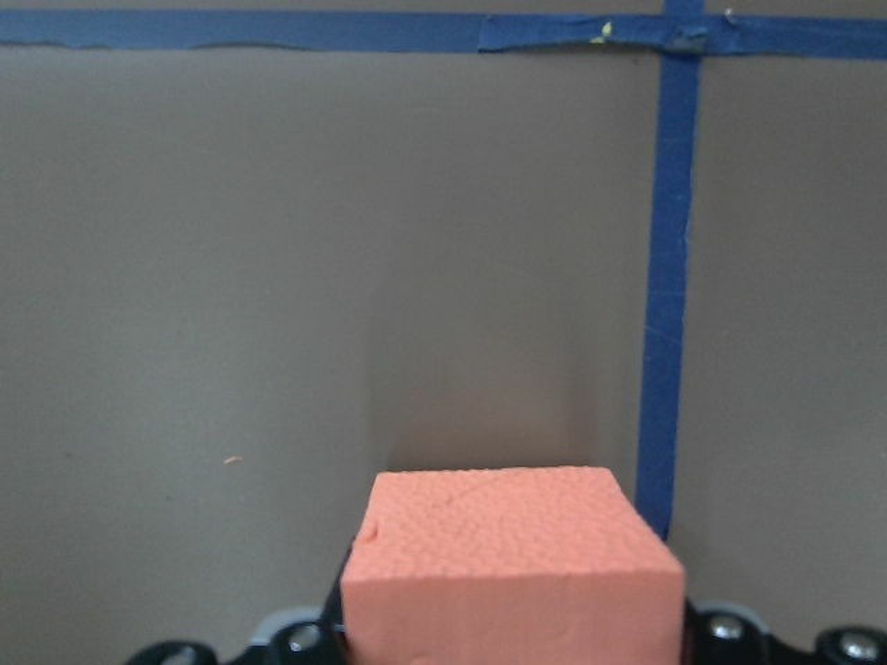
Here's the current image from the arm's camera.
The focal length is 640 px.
Prompt: I want to know the distance between the gripper fingertips and the orange block. Give it in metres. A rough figure will do. Reply in plain English.
Response: From the fingertips, the distance to the orange block comes to 0.05 meters.

